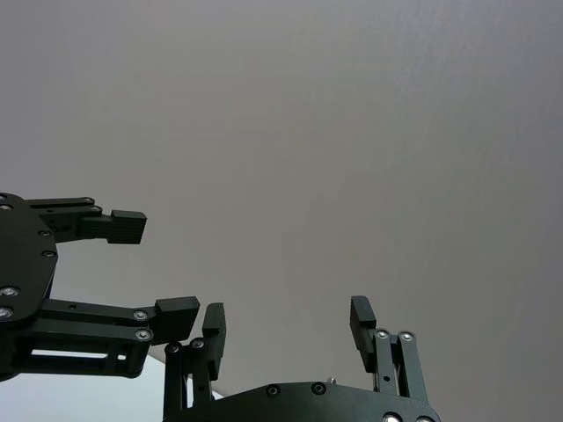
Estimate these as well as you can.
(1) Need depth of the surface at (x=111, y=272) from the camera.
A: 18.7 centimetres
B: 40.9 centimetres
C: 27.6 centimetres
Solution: B
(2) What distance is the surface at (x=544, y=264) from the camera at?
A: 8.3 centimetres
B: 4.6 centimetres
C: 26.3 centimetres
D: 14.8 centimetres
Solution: C
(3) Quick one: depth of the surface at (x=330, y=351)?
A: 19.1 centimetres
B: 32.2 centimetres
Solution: B
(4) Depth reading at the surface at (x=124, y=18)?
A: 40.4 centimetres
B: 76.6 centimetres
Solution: A
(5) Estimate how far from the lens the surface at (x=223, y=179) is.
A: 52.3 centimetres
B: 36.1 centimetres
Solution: B
